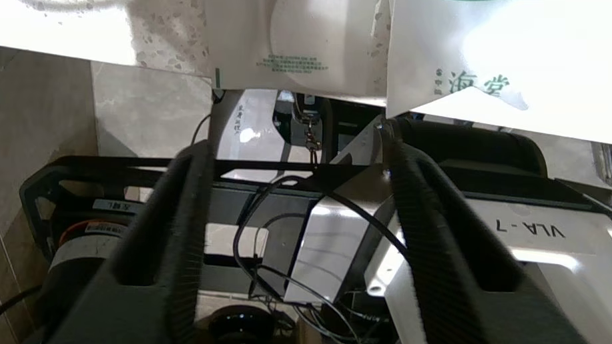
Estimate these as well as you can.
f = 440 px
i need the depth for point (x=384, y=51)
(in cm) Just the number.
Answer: 19
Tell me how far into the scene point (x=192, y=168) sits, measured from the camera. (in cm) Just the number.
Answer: 12
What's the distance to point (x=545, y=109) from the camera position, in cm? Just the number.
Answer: 21
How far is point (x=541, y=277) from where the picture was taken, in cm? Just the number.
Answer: 35
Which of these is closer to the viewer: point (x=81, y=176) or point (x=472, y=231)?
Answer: point (x=472, y=231)
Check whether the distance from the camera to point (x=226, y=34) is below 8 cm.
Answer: No
